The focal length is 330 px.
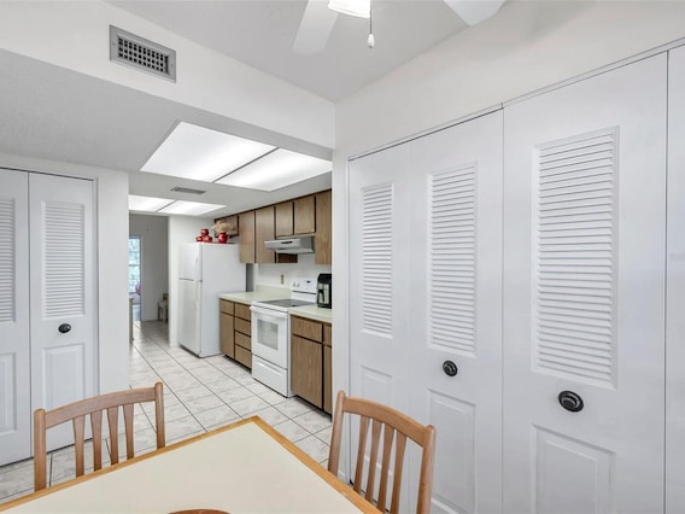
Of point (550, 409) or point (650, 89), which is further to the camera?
point (550, 409)

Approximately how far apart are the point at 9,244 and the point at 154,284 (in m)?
5.71

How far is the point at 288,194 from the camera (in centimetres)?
344

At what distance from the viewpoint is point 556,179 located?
1.21 metres

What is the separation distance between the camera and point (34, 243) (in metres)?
2.12

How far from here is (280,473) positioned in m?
0.98

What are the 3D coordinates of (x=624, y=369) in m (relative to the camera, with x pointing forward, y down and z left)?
(1.08, 0.36, -0.89)

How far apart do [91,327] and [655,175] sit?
3.21 m

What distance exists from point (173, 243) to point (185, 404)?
9.69ft

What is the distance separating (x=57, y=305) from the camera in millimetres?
2213

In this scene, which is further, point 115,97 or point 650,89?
point 115,97

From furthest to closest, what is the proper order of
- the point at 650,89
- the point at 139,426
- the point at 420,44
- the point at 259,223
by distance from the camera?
the point at 259,223
the point at 139,426
the point at 420,44
the point at 650,89

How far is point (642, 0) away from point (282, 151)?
185 centimetres

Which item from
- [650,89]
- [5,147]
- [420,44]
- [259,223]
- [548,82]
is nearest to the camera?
[650,89]

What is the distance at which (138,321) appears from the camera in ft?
23.2

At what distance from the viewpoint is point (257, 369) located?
363 cm

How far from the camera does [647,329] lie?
1.04 meters

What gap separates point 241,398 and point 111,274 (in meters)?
1.68

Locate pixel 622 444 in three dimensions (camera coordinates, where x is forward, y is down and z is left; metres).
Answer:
(1.09, 0.60, -0.89)

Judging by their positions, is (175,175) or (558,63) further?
(175,175)

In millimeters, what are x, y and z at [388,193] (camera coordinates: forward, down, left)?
(1776, -343, -246)

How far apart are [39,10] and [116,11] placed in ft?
0.81

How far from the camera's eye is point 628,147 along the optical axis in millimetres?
1066
